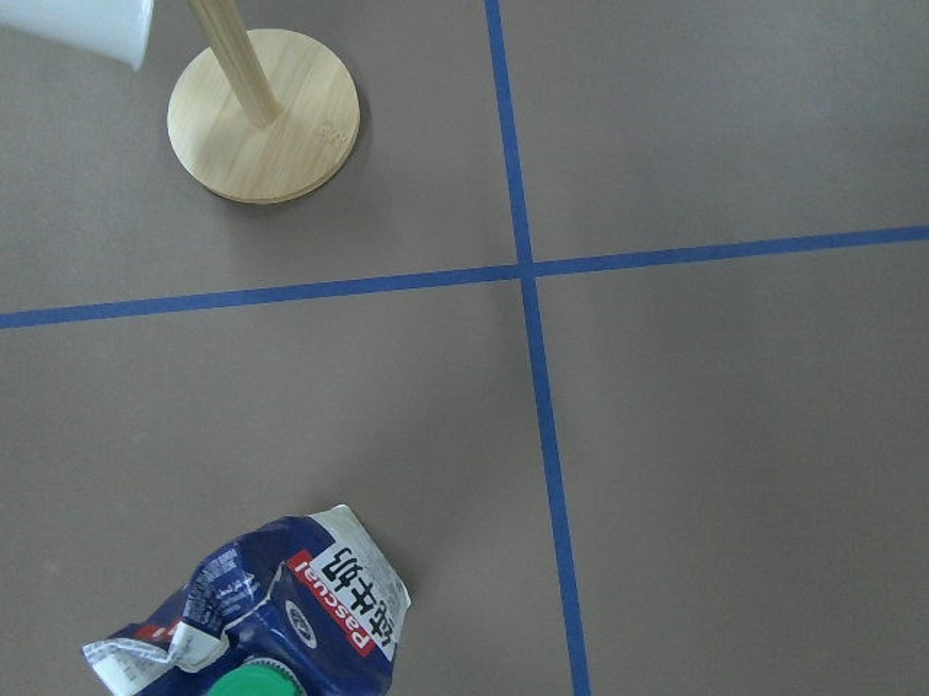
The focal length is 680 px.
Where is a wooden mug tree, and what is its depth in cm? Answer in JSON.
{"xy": [263, 109], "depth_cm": 43.5}
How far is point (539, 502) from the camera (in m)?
0.41
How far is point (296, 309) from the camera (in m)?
0.44
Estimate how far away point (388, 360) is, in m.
0.43
